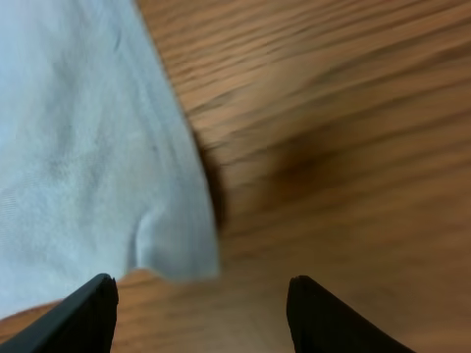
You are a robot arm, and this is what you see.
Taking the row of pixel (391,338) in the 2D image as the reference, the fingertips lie above it.
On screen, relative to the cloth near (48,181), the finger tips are lower.
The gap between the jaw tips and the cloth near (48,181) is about 0.14m.
